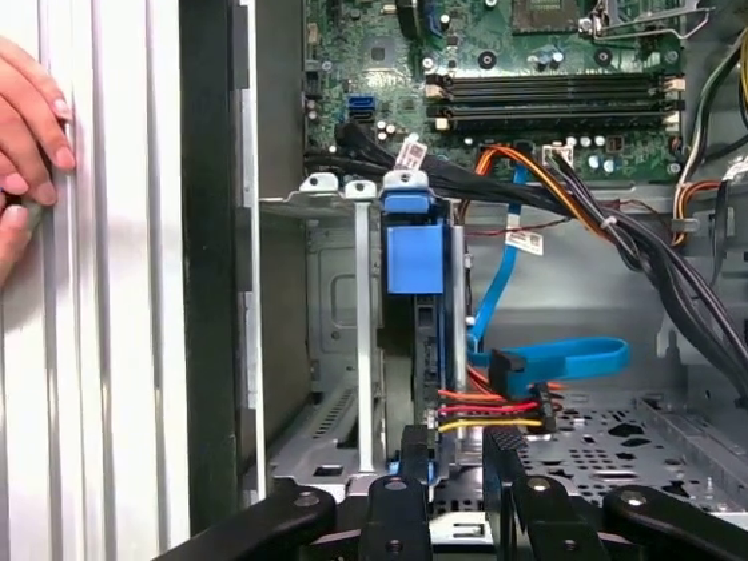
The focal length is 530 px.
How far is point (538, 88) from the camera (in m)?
0.337
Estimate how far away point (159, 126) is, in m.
0.378
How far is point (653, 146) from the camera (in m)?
0.343
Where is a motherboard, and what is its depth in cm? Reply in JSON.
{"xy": [461, 36], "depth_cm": 34.9}
